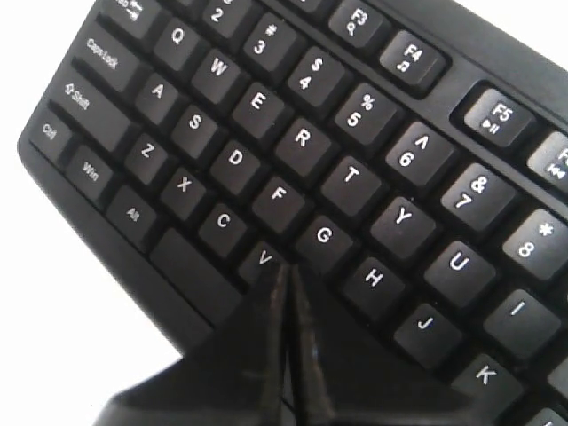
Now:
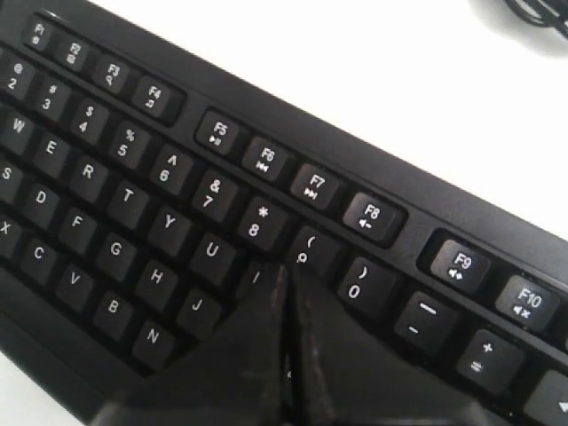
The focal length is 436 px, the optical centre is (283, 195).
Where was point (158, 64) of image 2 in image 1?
[419, 17]
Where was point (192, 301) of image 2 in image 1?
[419, 317]
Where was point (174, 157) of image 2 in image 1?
[424, 139]
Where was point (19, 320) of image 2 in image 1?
[184, 290]
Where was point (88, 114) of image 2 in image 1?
[313, 68]
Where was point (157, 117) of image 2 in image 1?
[409, 85]
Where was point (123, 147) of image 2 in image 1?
[355, 116]
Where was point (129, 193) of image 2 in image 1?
[353, 172]
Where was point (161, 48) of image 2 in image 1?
out of view
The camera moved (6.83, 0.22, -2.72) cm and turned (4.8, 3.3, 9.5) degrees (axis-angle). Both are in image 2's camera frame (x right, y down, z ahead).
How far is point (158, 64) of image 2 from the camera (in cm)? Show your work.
In image 1: (419, 17)
Lens distortion: small
Corrected for the turn = (419, 17) rotated by (-4.8, -3.3, -9.5) degrees = (362, 43)
Parallax in x = 362 - 158 = 204 px
Pixels from centre = 362 - 283 = 79 px
Depth = (focal length · move right - pixels from centre · move ahead) / parallax = (436 · 6.83 - 79 · (-2.72)) / 204 = (2977.88 - (-214.88)) / 204 = 3192.76 / 204 = 15.7 cm
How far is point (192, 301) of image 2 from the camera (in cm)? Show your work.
In image 1: (419, 317)
Lens distortion: small
Corrected for the turn = (419, 317) rotated by (-4.8, -3.3, -9.5) degrees = (416, 332)
Parallax in x = 416 - 192 = 224 px
Pixels from centre = 416 - 283 = 133 px
Depth = (focal length · move right - pixels from centre · move ahead) / parallax = (436 · 6.83 - 133 · (-2.72)) / 224 = (2977.88 - (-361.76)) / 224 = 3339.64 / 224 = 14.9 cm
